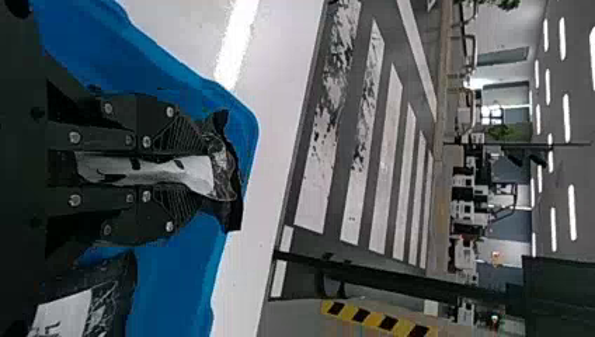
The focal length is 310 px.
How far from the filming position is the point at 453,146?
6398 mm

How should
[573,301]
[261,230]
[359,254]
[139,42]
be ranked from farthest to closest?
[359,254]
[573,301]
[261,230]
[139,42]

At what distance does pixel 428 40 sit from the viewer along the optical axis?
5686 millimetres

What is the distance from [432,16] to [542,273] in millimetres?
6177

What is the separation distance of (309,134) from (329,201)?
56.8 centimetres

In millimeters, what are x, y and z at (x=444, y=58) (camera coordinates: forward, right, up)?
(6523, 3053, 2345)

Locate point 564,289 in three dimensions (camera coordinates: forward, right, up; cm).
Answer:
(108.6, 94.1, -44.1)

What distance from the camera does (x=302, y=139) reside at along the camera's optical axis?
6.503 feet

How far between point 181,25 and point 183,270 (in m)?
0.264

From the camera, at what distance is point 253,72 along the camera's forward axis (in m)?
0.443

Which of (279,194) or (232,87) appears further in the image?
(279,194)

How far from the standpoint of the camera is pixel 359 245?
2.867 meters

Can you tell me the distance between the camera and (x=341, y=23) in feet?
8.041

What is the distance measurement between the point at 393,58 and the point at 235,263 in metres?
3.809

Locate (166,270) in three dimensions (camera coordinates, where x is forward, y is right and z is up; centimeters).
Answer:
(29.9, -13.4, -10.2)

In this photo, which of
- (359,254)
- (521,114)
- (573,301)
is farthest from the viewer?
(521,114)

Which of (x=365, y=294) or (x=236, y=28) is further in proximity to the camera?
(x=365, y=294)

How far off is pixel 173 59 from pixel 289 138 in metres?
0.283

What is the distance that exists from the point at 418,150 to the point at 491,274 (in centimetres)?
743.8

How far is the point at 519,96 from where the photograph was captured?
9.104 metres

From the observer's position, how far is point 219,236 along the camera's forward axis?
0.301 metres

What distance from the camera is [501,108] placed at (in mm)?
9351
